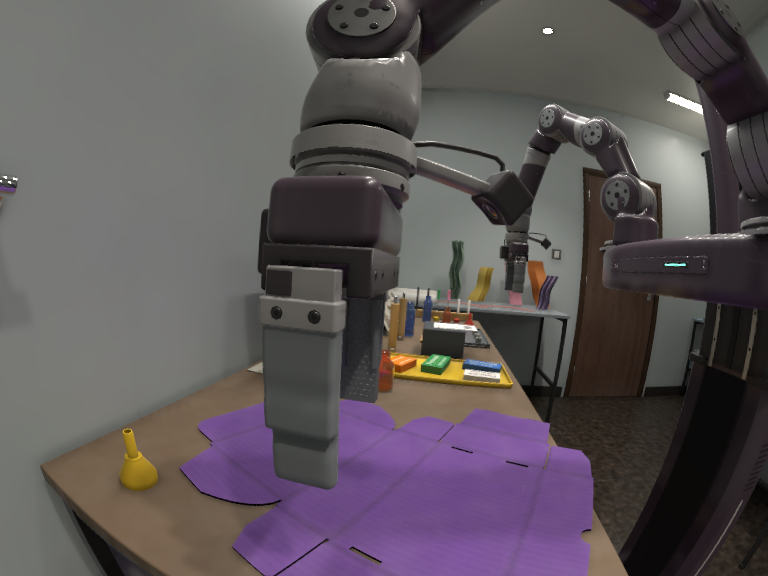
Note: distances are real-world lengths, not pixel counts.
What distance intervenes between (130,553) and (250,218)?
1.969ft

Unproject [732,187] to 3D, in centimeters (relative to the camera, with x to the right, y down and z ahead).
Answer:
(58.4, -16.8, 30.7)

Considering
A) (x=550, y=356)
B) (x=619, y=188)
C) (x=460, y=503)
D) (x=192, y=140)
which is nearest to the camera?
(x=460, y=503)

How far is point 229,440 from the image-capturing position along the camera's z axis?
339 millimetres

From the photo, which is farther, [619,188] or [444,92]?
[444,92]

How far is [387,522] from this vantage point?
237mm

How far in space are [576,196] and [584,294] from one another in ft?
2.782

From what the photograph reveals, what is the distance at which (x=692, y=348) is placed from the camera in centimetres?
219.9

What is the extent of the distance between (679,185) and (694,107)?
0.849 metres

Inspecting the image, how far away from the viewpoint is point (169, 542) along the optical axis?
164mm

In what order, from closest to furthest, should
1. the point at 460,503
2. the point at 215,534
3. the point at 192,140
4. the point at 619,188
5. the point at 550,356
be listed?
1. the point at 215,534
2. the point at 460,503
3. the point at 192,140
4. the point at 619,188
5. the point at 550,356

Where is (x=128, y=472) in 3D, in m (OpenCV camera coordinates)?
(-0.242, 0.175, 0.210)

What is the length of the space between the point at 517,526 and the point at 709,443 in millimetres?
499

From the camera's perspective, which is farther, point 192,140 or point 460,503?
point 192,140

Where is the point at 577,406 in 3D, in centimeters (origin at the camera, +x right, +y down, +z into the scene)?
(162.0, 99.2, 230.1)

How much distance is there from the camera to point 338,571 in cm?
17.6

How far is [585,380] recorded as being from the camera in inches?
98.10

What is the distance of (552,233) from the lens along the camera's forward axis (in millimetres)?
2493

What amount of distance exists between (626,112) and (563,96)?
69.6cm

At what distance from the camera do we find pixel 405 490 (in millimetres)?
287

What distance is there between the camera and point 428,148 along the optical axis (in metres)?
2.641

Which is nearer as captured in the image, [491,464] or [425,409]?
[491,464]

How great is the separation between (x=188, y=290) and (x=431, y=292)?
87.20 inches
